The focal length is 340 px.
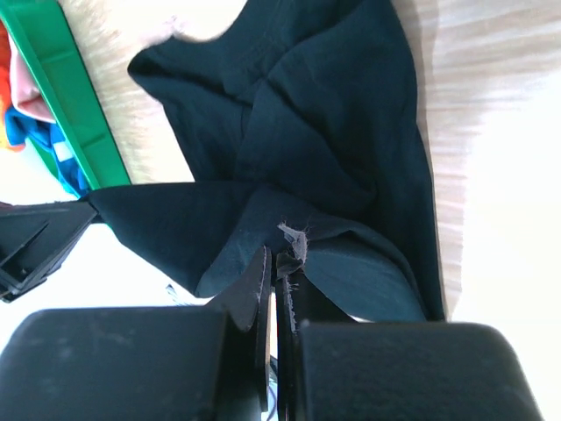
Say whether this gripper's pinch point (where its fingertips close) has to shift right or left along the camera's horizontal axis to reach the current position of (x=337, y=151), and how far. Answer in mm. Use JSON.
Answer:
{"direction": "right", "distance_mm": 39}

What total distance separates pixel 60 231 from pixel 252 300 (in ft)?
0.826

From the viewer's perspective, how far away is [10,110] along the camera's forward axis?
16.47 inches

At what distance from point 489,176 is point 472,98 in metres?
0.043

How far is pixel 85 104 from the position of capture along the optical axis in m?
0.442

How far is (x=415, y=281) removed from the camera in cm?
23.8

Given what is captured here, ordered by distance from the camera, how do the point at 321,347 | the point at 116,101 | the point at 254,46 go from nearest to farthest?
the point at 321,347 → the point at 254,46 → the point at 116,101

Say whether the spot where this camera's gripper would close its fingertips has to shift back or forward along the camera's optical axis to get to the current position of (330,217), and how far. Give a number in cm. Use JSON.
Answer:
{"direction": "forward", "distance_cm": 7.3}

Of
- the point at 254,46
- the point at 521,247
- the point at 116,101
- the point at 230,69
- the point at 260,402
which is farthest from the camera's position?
the point at 116,101

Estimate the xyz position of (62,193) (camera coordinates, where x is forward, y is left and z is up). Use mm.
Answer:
(697, 449, 34)

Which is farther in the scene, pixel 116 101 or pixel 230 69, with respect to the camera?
pixel 116 101

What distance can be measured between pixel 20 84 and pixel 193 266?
0.324 meters

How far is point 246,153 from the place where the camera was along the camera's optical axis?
0.908 feet

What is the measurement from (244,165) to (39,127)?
1.114ft

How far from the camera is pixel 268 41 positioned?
0.708ft

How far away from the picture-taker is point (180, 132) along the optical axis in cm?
33.5

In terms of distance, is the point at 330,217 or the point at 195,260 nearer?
the point at 330,217

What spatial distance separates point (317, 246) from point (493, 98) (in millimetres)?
123

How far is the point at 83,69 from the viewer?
421 millimetres

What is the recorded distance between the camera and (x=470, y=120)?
6.56 inches

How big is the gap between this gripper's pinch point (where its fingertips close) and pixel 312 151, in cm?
10.4

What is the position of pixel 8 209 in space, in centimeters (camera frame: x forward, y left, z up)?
(26.6, 21.5, 0.1)

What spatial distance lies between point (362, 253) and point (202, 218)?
0.121 meters

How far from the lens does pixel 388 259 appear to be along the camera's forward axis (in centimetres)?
22.8

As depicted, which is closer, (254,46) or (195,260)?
(254,46)

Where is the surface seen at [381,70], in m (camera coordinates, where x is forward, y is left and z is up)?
(0.176, -0.051, 0.072)

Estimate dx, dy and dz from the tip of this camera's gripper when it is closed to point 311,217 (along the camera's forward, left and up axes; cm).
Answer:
(7.6, -2.2, 1.3)
